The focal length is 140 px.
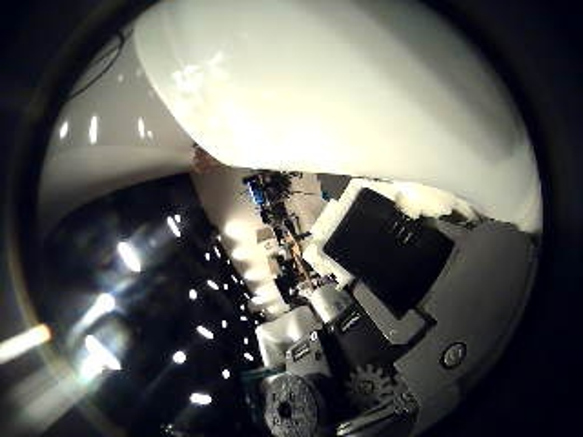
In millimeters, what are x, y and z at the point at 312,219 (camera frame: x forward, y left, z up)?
(3310, -563, -94)

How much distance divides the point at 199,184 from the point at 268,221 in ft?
11.322

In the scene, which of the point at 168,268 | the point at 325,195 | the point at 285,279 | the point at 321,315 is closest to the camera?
the point at 321,315

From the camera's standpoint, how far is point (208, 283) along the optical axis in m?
4.030

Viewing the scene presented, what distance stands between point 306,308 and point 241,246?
6.325 m

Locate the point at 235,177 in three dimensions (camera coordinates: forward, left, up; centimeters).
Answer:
(534.2, 219.7, 157.0)

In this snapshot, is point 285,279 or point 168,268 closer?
point 285,279

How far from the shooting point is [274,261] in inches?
246.38

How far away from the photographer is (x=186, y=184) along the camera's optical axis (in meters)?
4.790

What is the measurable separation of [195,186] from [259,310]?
6829 millimetres

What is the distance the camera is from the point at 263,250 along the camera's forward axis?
20.814 ft

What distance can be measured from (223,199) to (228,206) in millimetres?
393

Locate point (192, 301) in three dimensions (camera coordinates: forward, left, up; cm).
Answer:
(294.9, 274.9, -243.7)

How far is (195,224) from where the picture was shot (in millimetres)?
4649

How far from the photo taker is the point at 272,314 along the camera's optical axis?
20.253 feet

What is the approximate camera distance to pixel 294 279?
2.131m

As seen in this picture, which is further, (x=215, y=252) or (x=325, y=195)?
(x=215, y=252)

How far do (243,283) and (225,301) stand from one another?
209.2cm

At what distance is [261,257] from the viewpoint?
251.80 inches

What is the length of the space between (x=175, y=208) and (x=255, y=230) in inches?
133.70

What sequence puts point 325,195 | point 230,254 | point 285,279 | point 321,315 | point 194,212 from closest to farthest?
point 321,315
point 325,195
point 285,279
point 194,212
point 230,254

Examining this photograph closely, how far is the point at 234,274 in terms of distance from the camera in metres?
6.049

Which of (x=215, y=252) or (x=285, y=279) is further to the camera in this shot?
(x=215, y=252)
